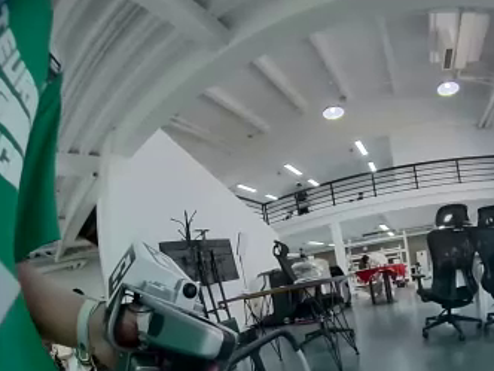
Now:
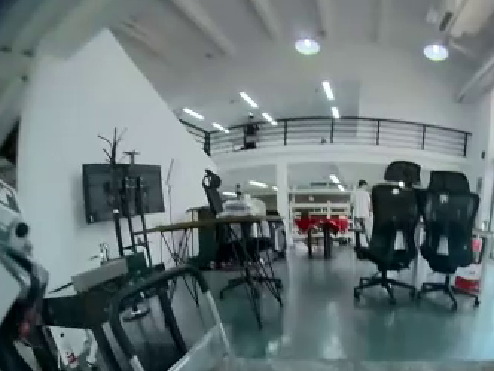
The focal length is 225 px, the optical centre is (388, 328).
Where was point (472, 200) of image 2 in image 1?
out of view
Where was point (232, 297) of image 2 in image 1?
[311, 349]
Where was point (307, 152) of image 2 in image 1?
[355, 208]
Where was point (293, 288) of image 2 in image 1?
[362, 334]
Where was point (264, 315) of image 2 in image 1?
[344, 363]
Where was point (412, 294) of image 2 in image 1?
[479, 326]
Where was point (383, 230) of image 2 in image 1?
[442, 272]
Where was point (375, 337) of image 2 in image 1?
out of view
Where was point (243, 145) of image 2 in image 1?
[297, 211]
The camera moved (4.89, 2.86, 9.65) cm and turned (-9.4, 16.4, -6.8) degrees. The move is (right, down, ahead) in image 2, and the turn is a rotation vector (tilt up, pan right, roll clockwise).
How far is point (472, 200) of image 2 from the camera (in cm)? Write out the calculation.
In image 1: out of view, so can't triangulate
Depth by eye ~ 147.3 cm
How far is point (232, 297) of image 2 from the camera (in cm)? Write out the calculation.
In image 1: (311, 349)
Lens distortion: too large to triangulate
Depth by eye ~ 197.0 cm
